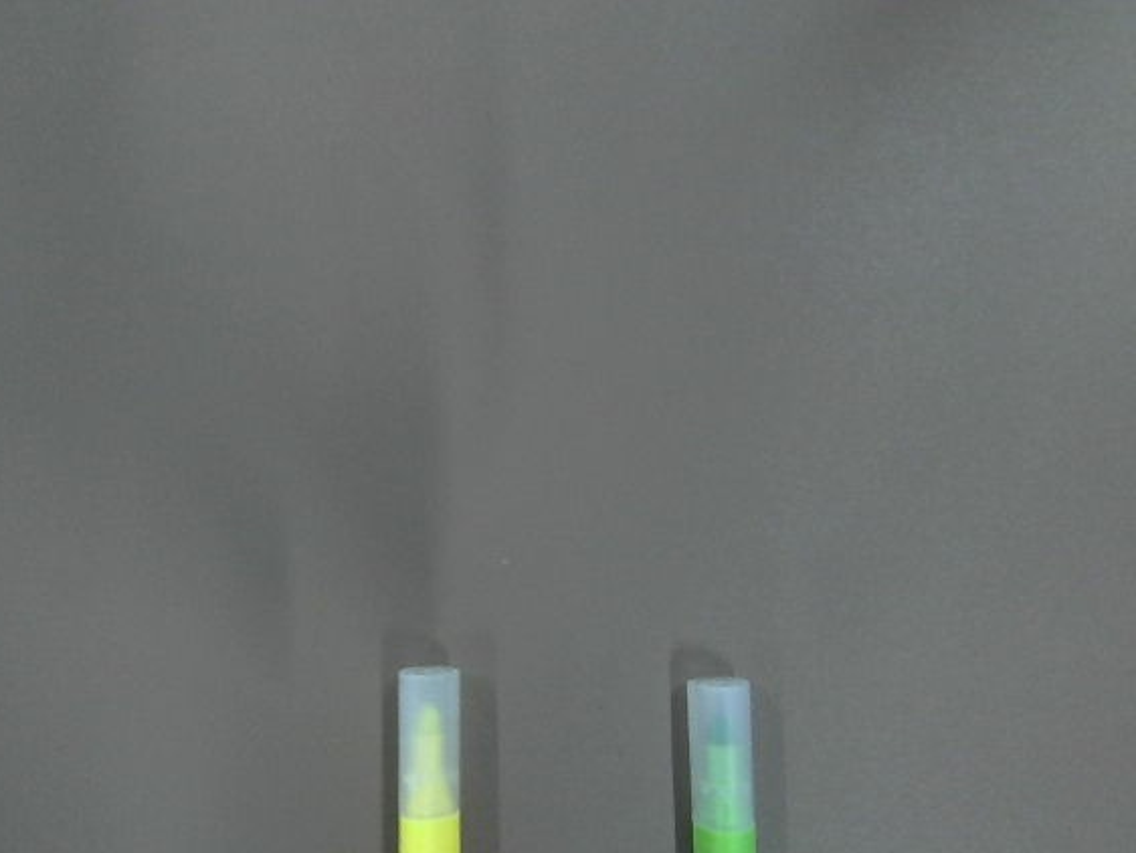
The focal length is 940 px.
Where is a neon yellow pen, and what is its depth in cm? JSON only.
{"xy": [429, 690], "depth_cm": 23.6}
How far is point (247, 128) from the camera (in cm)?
24.8
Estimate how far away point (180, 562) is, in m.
0.245
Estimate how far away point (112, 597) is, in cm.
24.6
